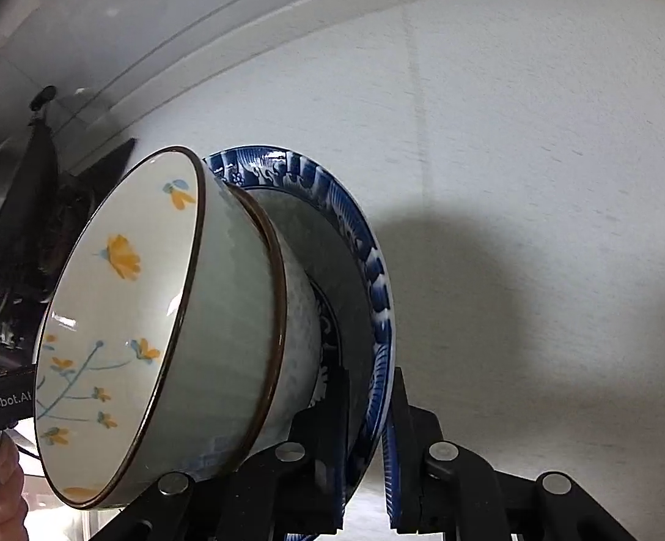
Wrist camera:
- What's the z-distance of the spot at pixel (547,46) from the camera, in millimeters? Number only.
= 253
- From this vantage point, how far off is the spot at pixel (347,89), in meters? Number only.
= 0.332
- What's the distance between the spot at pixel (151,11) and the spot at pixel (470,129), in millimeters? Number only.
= 473
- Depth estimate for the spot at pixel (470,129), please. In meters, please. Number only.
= 0.255
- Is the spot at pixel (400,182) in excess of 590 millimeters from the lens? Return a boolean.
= false
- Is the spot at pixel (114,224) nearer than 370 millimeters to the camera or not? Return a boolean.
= true
